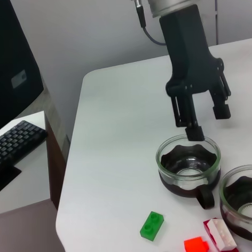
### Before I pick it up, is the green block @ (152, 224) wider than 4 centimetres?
nope

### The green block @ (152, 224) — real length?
It measures roughly 3.2 centimetres.

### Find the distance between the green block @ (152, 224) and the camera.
About 37.6 centimetres from the camera.

